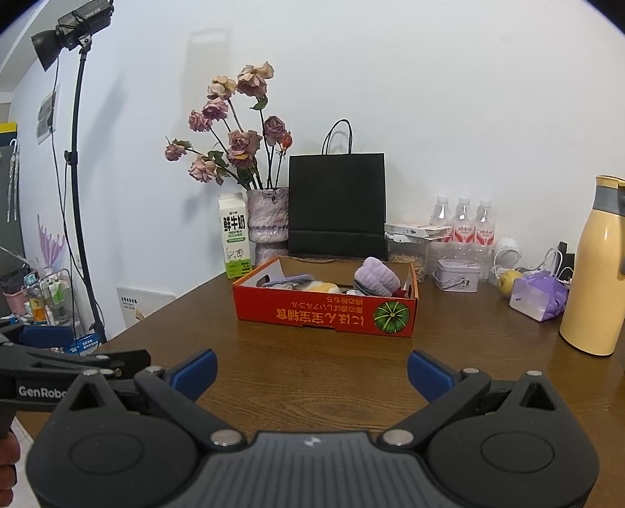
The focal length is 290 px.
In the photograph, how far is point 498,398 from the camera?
7.1cm

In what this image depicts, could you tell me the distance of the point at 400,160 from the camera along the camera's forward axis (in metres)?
0.773

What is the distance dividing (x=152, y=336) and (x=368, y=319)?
40.0 cm

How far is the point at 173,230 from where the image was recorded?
1.057 metres

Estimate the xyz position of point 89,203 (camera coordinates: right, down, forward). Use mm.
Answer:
(-1166, -301, 1193)

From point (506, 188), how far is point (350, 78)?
21.77 inches

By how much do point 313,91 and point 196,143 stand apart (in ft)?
1.481

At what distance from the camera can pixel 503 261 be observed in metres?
0.679

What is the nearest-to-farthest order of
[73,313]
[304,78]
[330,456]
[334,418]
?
1. [330,456]
2. [334,418]
3. [304,78]
4. [73,313]

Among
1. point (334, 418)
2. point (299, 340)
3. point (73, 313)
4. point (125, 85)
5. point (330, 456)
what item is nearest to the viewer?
point (330, 456)

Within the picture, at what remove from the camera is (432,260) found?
0.748 meters

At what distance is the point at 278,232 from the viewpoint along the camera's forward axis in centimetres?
80.2

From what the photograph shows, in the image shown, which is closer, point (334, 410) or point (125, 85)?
point (334, 410)

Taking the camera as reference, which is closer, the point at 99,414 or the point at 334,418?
the point at 99,414

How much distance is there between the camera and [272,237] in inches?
31.56

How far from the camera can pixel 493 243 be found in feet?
2.318

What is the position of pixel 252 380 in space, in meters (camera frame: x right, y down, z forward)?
(-0.082, 0.169, 0.363)

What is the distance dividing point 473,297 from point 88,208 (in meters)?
1.711

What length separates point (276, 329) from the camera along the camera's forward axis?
0.513 meters

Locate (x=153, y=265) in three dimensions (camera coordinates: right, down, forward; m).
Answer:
(-0.683, 0.035, 1.131)

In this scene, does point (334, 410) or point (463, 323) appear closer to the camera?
point (334, 410)

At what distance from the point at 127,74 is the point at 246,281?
1.225 meters

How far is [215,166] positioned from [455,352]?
0.698 m
